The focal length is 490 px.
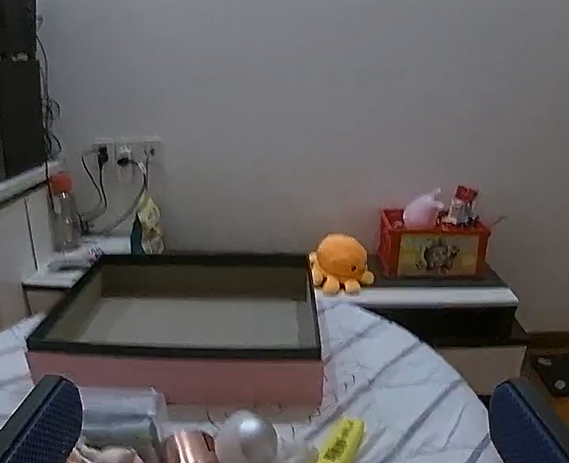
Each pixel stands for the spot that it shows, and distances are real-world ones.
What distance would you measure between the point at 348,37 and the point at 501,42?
523 millimetres

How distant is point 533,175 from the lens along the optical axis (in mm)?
1563

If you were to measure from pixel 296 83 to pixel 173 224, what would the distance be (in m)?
0.629

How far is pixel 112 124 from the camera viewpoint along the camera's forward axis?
5.095ft

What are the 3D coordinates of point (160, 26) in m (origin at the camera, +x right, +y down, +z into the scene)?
(-0.400, -0.665, 1.453)

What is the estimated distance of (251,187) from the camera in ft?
5.265

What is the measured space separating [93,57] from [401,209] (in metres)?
1.162

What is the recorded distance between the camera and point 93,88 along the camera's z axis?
151.6 cm

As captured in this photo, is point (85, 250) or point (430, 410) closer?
point (430, 410)

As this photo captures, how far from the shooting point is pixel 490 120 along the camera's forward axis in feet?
4.972

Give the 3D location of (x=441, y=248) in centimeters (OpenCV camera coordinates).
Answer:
(47.5, 5.0, 142.7)

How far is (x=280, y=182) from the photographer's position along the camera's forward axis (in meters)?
1.596

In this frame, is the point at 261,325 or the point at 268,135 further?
the point at 268,135

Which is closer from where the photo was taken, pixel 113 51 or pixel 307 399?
pixel 307 399

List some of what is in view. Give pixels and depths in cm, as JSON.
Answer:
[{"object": "yellow marker", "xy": [336, 449], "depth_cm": 34.4}, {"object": "silver bulb", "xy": [249, 438], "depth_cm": 30.0}, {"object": "red box", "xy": [435, 243], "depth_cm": 142.4}, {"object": "orange plush", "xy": [341, 262], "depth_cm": 136.1}, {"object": "low cabinet", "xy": [451, 311], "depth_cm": 131.5}, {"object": "pink box", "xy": [173, 374], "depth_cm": 41.0}]

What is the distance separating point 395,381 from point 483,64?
135.1cm

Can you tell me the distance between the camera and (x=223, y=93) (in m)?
1.516

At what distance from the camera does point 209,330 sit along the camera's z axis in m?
0.545
